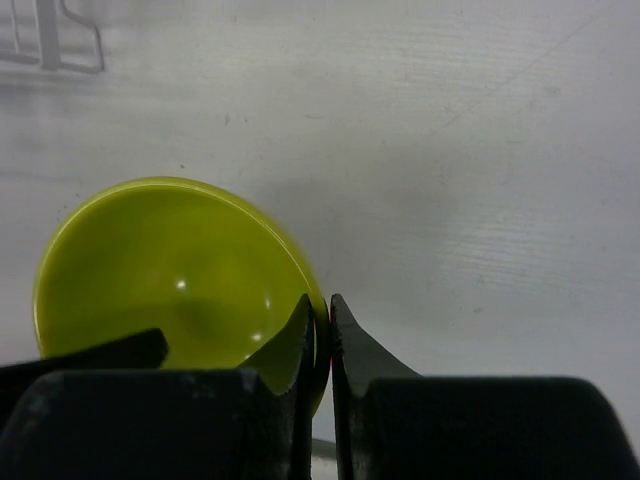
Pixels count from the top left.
est. distance the surface at x=435, y=277 to the surface at x=415, y=239: 3.2 centimetres
est. distance the surface at x=587, y=252 to the surface at x=616, y=379: 10.0 centimetres
est. distance the surface at x=243, y=75 to the surface at x=21, y=239: 25.7 centimetres
sensor-to-surface at x=21, y=239 distance: 34.8 centimetres
range to the surface at x=415, y=239: 27.6 centimetres
distance camera to the surface at x=587, y=252: 25.7 centimetres
depth at the surface at x=243, y=75: 26.7 centimetres
